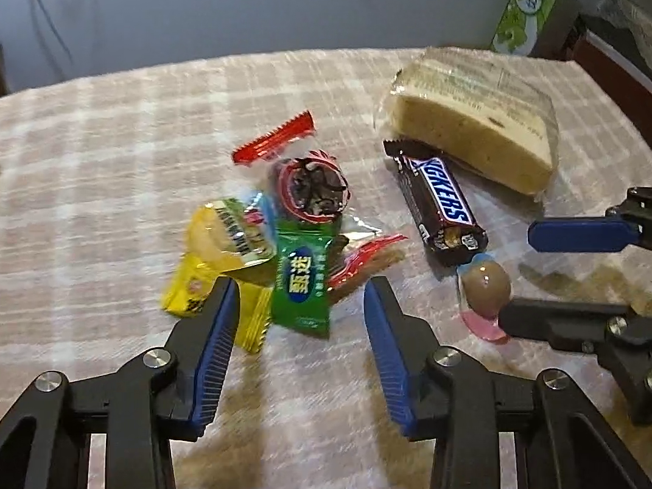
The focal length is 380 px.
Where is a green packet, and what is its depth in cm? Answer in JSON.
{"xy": [301, 306], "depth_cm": 15.0}
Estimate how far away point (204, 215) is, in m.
0.170
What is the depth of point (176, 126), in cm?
22.1
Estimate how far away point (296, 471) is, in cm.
11.6
